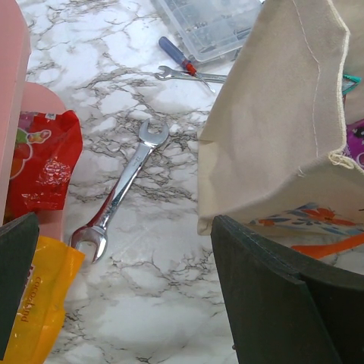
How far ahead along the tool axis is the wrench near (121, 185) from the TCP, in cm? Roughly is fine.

18

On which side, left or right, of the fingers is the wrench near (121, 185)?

left

